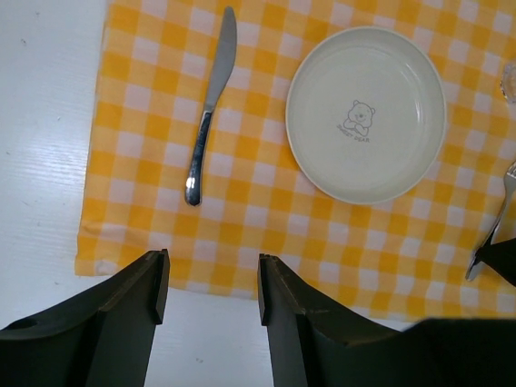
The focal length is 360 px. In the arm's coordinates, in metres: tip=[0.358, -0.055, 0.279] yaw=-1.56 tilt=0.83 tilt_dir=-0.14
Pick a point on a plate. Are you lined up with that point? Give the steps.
Plate: pixel (365, 104)
Spot straight below the gripper: (182, 221)
Gap right in the image ≈ 0.216 m
Gap up in the image ≈ 0.140 m
Image right, in the arm's axes = (cos(yaw), sin(yaw)) = (cos(-1.56), sin(-1.56)) = (0.011, -1.000)
Image up, in the arm's axes = (-sin(yaw), cos(yaw)) = (1.000, 0.011)
Move = gap right * image right + gap up * image up = 0.216 * (0.011, -1.000) + 0.140 * (1.000, 0.011) = (0.142, -0.214) m
Goal = tip + move = (0.358, -0.055) + (0.142, -0.214) = (0.500, -0.269) m
Length of the move = sqrt(0.142^2 + (-0.214)^2) = 0.257 m
Lined up (within 0.02 m)? 0.257 >= 0.02, so no
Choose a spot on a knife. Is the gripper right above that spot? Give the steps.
Knife: pixel (223, 63)
Spot straight below the gripper: (182, 221)
Gap right in the image ≈ 0.044 m
Gap up in the image ≈ 0.176 m
Image right, in the arm's axes = (cos(yaw), sin(yaw)) = (cos(-1.56), sin(-1.56)) = (0.011, -1.000)
Image up, in the arm's axes = (-sin(yaw), cos(yaw)) = (1.000, 0.011)
Move = gap right * image right + gap up * image up = 0.044 * (0.011, -1.000) + 0.176 * (1.000, 0.011) = (0.176, -0.042) m
Goal = tip + move = (0.358, -0.055) + (0.176, -0.042) = (0.534, -0.097) m
Length of the move = sqrt(0.176^2 + (-0.042)^2) = 0.181 m
Lined up (within 0.02 m)? 0.181 >= 0.02, so no
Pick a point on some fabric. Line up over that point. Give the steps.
Fabric: pixel (391, 259)
Spot straight below the gripper: (182, 221)
Gap right in the image ≈ 0.261 m
Gap up in the image ≈ -0.048 m
Image right, in the arm's axes = (cos(yaw), sin(yaw)) = (cos(-1.56), sin(-1.56)) = (0.011, -1.000)
Image up, in the arm's axes = (-sin(yaw), cos(yaw)) = (1.000, 0.011)
Move = gap right * image right + gap up * image up = 0.261 * (0.011, -1.000) + (-0.048) * (1.000, 0.011) = (-0.045, -0.262) m
Goal = tip + move = (0.358, -0.055) + (-0.045, -0.262) = (0.313, -0.317) m
Length of the move = sqrt((-0.045)^2 + (-0.262)^2) = 0.266 m
Lined up already (within 0.02 m)? 0.266 >= 0.02, so no
